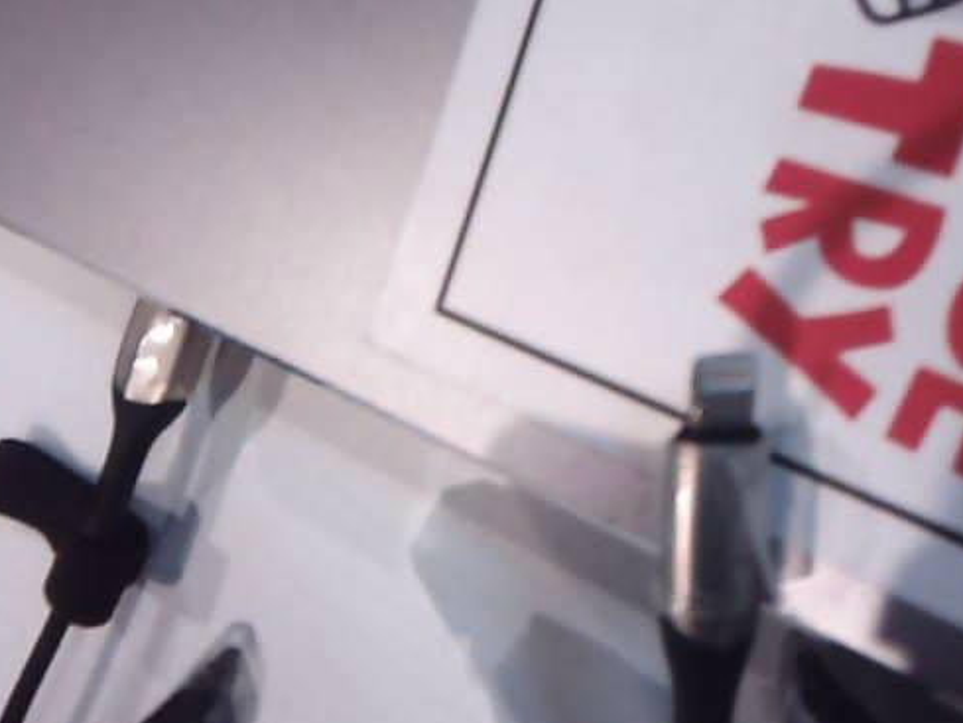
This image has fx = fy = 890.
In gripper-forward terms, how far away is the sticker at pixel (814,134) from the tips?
approx. 2.2 cm
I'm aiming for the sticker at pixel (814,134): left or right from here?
right
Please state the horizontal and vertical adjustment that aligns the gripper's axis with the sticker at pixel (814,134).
3.1 cm to the right, then 5.2 cm up
